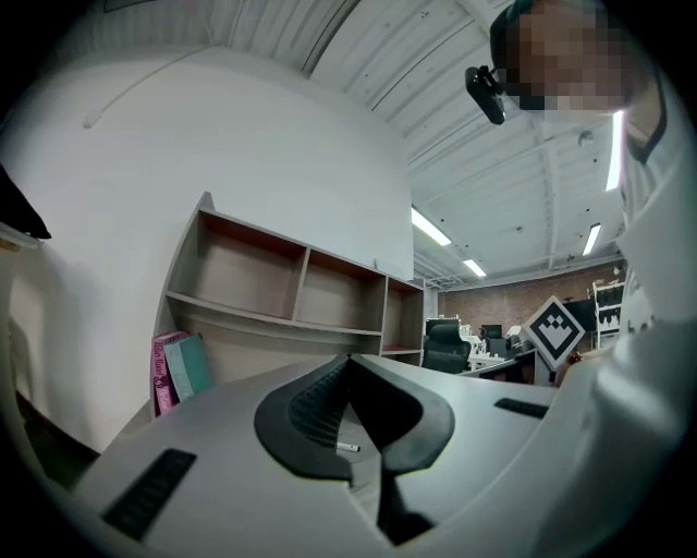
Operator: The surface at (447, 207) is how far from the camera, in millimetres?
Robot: I'd estimate 2266 millimetres.
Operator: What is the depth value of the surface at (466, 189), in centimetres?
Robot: Around 182.8 centimetres.
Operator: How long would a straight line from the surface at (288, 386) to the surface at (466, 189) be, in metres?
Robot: roughly 2.749 metres
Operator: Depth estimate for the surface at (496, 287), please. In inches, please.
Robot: That's 156.7 inches.
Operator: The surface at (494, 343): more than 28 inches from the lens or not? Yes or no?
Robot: Yes
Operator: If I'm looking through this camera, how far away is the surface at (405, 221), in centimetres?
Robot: The camera is 97.8 centimetres from the surface at (405, 221).
